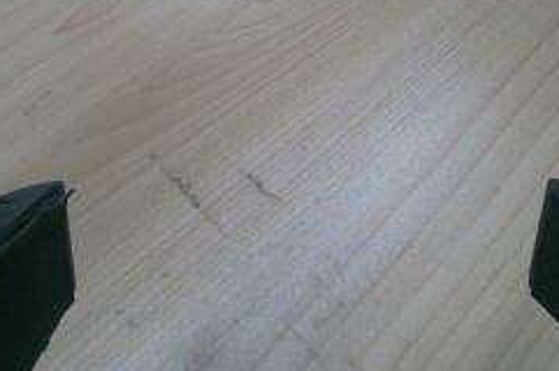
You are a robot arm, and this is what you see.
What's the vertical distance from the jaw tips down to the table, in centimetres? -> I'd estimate 5.8 cm.
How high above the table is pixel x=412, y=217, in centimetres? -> Its height is 0.0 cm.
